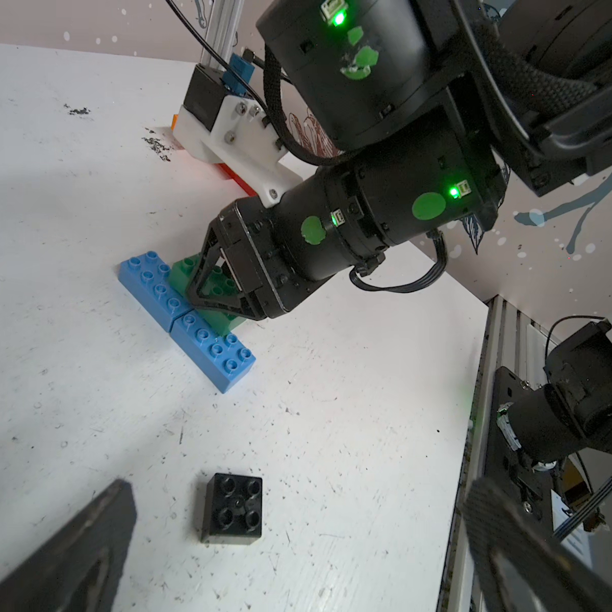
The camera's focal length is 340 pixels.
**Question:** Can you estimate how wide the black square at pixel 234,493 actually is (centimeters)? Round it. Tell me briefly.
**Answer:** 3 centimeters

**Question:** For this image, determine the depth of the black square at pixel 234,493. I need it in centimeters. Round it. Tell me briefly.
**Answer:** Roughly 21 centimeters from the viewpoint.

